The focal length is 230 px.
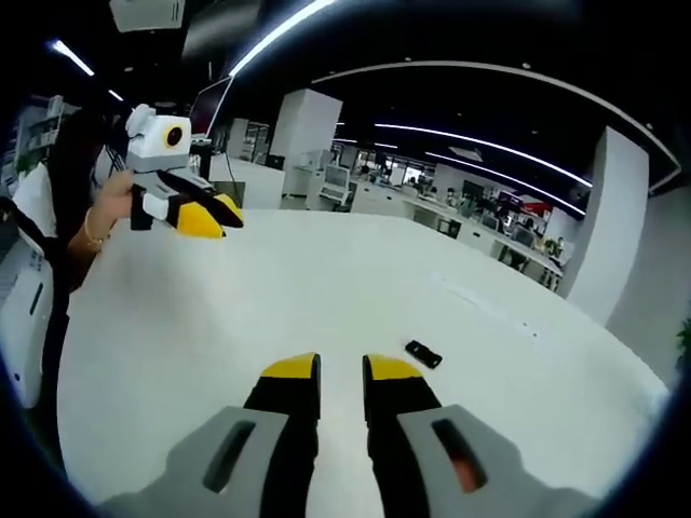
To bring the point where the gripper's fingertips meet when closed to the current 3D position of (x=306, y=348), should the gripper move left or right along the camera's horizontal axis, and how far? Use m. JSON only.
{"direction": "left", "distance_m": 0.049}

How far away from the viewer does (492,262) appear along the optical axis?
77.9 centimetres

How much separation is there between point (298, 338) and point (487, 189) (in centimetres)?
527.3

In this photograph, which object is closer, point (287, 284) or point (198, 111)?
point (287, 284)

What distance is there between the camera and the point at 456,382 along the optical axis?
19.5 centimetres

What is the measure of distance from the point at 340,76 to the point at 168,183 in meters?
4.303

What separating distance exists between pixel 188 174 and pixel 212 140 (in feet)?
1.789

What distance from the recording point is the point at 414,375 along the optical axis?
0.086m

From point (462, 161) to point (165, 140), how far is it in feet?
17.558

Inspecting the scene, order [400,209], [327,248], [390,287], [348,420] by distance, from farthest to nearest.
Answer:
1. [400,209]
2. [327,248]
3. [390,287]
4. [348,420]

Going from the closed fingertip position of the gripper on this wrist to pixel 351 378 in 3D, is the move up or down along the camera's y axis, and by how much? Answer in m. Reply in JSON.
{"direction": "down", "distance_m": 0.054}

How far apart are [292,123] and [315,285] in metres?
4.803

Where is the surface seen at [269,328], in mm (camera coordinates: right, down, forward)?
(-78, 73, 218)

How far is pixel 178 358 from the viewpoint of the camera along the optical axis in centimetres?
14.2

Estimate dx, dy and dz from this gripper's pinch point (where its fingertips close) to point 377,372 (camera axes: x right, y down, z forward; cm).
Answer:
(0.3, -0.5, -3.8)

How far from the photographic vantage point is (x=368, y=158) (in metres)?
5.115

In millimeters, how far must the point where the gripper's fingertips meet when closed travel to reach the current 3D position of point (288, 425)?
72

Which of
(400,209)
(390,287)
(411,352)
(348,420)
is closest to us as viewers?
(348,420)

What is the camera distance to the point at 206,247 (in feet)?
1.088

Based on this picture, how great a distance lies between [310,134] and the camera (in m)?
4.232

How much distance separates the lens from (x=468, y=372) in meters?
0.210

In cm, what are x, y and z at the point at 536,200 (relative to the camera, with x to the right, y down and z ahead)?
(409.4, -124.6, 347.9)

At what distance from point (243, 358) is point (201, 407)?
0.209 ft

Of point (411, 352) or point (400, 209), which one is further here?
point (400, 209)

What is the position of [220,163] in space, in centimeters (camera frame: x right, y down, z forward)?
(-107.4, -82.0, 163.3)

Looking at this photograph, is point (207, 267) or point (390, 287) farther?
point (390, 287)

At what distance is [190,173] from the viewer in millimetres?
219
